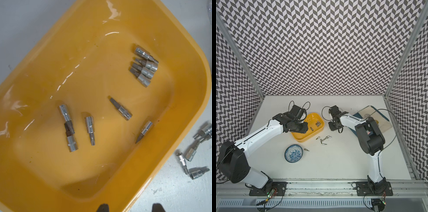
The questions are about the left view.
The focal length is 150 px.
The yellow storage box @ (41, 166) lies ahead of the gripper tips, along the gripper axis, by 8.8 cm.
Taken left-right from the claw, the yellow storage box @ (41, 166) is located 10.2 cm left.
